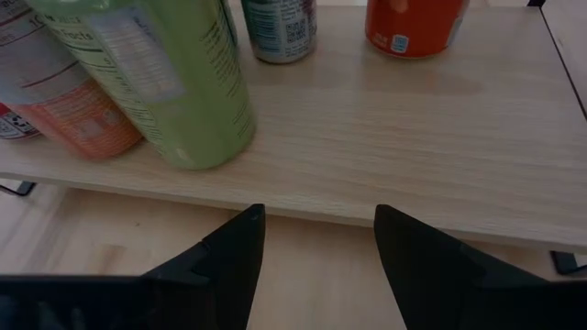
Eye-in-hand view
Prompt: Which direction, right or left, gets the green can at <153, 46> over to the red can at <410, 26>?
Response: Right

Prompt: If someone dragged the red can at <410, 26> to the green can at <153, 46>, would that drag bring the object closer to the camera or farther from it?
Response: Closer

